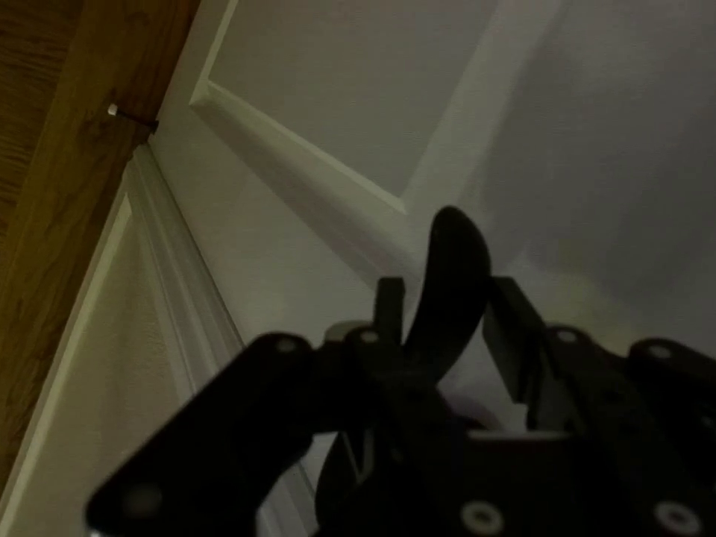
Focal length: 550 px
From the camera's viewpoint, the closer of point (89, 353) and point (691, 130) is point (691, 130).
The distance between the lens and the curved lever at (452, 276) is 0.164 m.
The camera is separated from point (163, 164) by 0.814 m.
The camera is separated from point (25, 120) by 0.884 m.
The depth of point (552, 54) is 0.240 m.
